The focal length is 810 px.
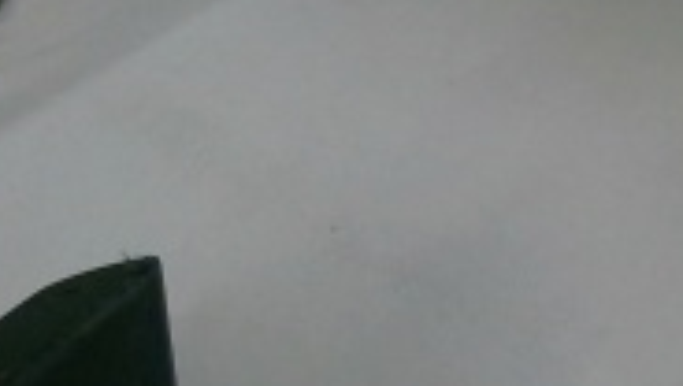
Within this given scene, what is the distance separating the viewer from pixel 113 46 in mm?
198

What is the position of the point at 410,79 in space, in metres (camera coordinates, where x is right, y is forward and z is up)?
(0.017, 0.191, 0.026)

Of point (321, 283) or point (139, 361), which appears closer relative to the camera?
point (139, 361)

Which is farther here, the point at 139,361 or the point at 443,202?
the point at 443,202

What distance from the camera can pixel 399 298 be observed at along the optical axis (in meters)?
0.149

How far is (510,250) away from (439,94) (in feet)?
0.155

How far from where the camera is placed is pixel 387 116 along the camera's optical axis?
0.599 ft

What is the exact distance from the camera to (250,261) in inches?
6.15

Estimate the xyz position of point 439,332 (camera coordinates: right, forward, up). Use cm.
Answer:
(1.8, 14.5, -2.5)

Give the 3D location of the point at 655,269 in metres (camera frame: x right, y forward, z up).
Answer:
(0.063, 0.153, -0.015)

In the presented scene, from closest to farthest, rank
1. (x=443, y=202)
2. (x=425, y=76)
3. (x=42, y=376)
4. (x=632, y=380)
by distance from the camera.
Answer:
(x=42, y=376)
(x=632, y=380)
(x=443, y=202)
(x=425, y=76)

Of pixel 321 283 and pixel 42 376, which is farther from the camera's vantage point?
pixel 321 283

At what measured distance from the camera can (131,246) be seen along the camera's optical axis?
15.9 centimetres

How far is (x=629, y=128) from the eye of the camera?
0.591ft

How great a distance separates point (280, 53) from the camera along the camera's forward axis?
19.7 cm

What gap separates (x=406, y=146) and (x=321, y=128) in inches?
0.75

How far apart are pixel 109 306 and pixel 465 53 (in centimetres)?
13.6

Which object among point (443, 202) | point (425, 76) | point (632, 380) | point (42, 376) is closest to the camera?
point (42, 376)

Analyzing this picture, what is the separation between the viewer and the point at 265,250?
0.517 ft

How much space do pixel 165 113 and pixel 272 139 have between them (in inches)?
0.94

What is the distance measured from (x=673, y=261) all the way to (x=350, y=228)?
0.065 m

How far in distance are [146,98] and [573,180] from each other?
0.094 metres

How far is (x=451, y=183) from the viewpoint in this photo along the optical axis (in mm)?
169
